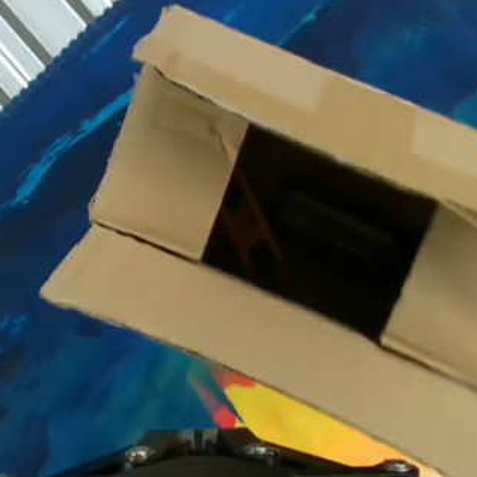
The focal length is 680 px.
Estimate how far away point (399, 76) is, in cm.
45.5
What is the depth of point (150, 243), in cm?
32.6
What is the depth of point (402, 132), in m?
0.300
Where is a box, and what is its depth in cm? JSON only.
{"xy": [326, 234], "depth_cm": 43.4}
